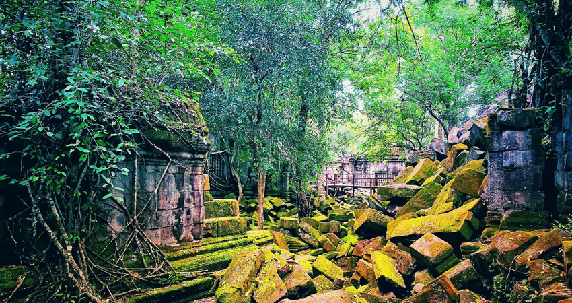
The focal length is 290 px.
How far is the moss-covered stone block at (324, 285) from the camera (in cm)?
429.3
